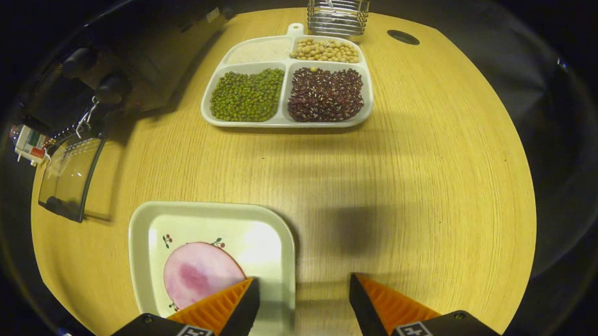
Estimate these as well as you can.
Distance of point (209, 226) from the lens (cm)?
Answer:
14.8 centimetres.
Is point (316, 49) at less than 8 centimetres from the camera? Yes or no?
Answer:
No.
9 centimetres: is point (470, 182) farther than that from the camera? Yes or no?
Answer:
Yes.
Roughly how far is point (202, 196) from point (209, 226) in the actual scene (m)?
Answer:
0.030 metres.
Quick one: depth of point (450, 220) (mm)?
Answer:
135 millimetres.
